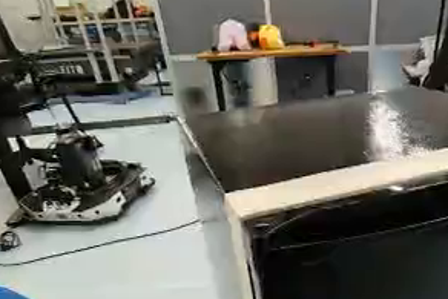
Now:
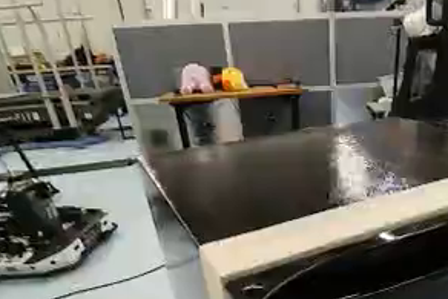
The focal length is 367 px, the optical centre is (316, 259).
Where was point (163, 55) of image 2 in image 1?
[202, 10]
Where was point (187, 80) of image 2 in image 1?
[225, 37]
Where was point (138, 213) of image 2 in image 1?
[175, 170]
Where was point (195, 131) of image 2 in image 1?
[231, 90]
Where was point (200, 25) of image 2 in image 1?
out of view
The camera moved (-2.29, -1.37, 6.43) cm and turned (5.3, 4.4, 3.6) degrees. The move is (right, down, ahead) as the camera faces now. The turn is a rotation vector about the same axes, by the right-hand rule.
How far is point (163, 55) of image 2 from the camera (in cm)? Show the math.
Match in image 1: (202, 10)
Lens distortion: small
With the camera's turn undone = (202, 10) rotated by (-5.3, -4.4, -3.6) degrees = (163, 59)
Disparity in y = 59 - 55 = 4 px, too small to triangulate
Depth ≈ 268.3 cm
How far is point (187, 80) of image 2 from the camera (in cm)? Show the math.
Match in image 1: (225, 37)
Lens distortion: small
With the camera's turn undone = (225, 37) rotated by (-5.3, -4.4, -3.6) degrees = (187, 83)
Disparity in y = 83 - 80 = 3 px, too small to triangulate
Depth ≈ 247.4 cm
